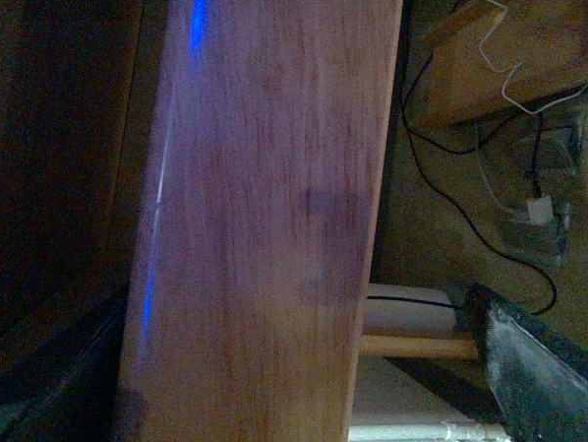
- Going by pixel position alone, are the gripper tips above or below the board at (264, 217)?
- Below.
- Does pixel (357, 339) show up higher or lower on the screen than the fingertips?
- Lower.
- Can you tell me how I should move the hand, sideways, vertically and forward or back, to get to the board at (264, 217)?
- 1.0 cm to the left, 3.0 cm up, 1.2 cm back.
